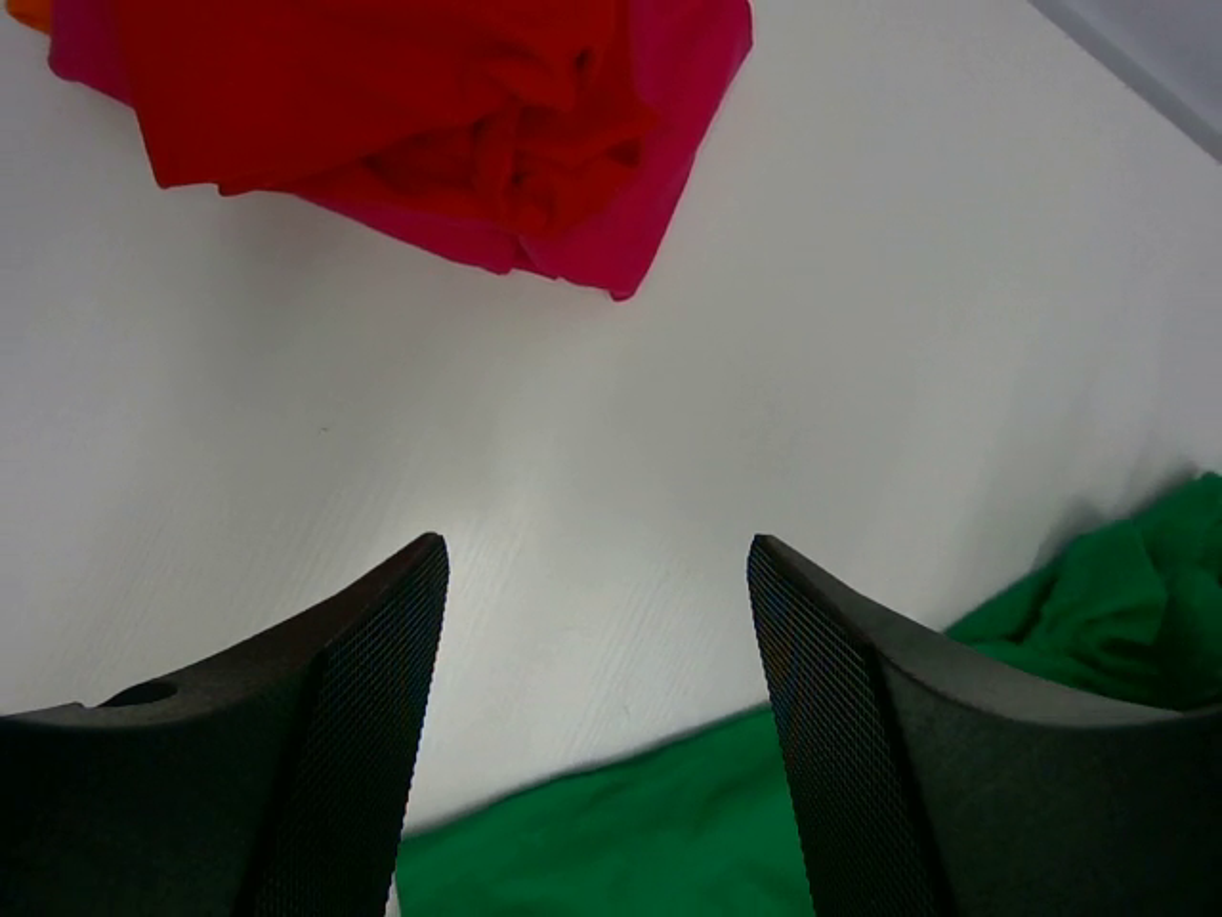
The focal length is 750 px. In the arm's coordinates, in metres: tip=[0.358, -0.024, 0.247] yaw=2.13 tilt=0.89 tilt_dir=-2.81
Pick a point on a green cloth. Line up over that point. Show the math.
Green cloth: at (680, 830)
Spot straight below the gripper: (472, 491)
Gap right in the picture ≈ 0.111 m
Gap up in the picture ≈ -0.185 m
Picture right, in the arm's axes = (cos(yaw), sin(yaw)) = (cos(2.13), sin(2.13)) = (-0.531, 0.848)
Picture up, in the arm's axes = (-sin(yaw), cos(yaw)) = (-0.848, -0.531)
Move = gap right × picture right + gap up × picture up = 0.111 × (-0.531, 0.848) + (-0.185) × (-0.848, -0.531) = (0.098, 0.192) m
New position = tip + move = (0.358, -0.024) + (0.098, 0.192) = (0.456, 0.168) m
Distance to move = √(0.098² + 0.192²) = 0.216 m
Lined up before moving (within 0.02 m)? 0.216 ≥ 0.02, so no
